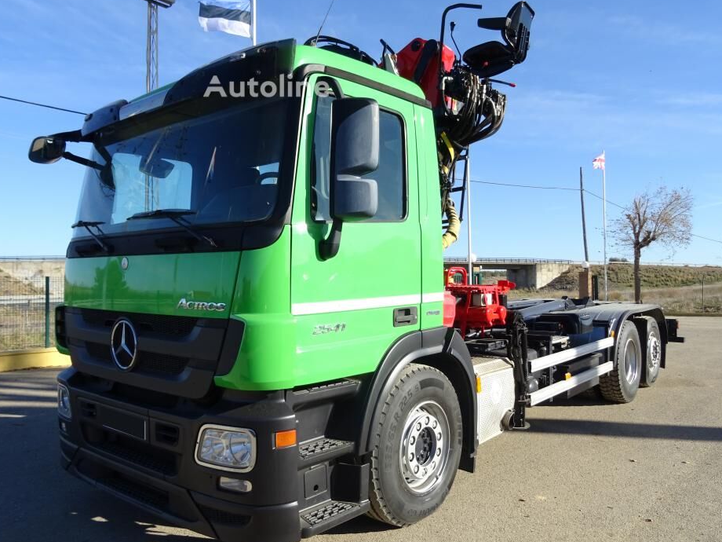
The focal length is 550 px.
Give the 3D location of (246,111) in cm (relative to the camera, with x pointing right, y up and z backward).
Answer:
(-62, 87, -300)

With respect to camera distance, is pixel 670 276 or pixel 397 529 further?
pixel 670 276

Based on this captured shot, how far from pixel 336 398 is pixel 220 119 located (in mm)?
1680

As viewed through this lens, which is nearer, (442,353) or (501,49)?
(442,353)

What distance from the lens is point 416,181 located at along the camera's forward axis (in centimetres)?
352

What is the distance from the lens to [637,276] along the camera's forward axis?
23.6 metres

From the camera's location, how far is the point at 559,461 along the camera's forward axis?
15.8 ft

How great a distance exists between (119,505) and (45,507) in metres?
0.52

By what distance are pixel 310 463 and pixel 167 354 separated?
930 millimetres

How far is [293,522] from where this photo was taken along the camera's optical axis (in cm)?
260

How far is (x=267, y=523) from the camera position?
2.55 metres

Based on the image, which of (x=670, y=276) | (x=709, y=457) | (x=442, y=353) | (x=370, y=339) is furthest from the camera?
(x=670, y=276)

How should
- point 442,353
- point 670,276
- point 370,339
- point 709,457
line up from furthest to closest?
point 670,276 > point 709,457 > point 442,353 > point 370,339

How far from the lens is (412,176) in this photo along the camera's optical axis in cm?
350

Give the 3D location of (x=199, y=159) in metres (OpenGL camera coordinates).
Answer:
(-0.92, 0.64, -3.14)

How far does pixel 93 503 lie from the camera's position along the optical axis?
13.0ft

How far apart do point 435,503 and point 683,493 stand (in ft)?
6.46

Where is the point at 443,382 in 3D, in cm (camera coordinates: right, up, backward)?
(54, -74, -362)

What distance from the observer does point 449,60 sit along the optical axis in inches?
192

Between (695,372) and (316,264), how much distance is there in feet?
28.2

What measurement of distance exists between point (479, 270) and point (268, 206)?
3975mm

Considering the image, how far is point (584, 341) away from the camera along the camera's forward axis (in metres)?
6.48

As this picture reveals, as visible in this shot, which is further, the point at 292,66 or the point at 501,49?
the point at 501,49
